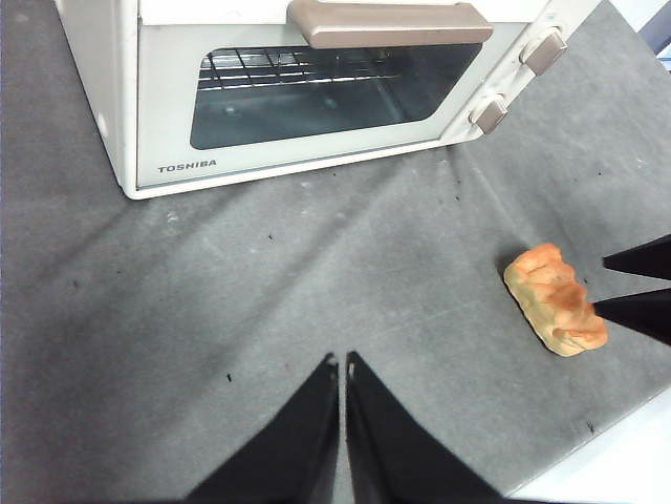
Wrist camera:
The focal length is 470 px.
<question>Quick sanity check: the surface at (153, 292) more than 60 centimetres out from the camera?
(A) Yes (B) No</question>
<answer>(B)</answer>
<question>Tell me how much more distant the surface at (429, 312) is than the surface at (221, 400).
(A) 27.4 centimetres (B) 16.4 centimetres (C) 9.8 centimetres</question>
<answer>(C)</answer>
<question>How big is the depth gap between the surface at (256, 261) and the surface at (139, 154)?
(A) 14.1 centimetres (B) 7.9 centimetres</question>
<answer>(B)</answer>
<question>For this photo, is the surface at (40, 247) or the surface at (436, 415) closer to the camera?
(A) the surface at (40, 247) (B) the surface at (436, 415)</question>
<answer>(A)</answer>
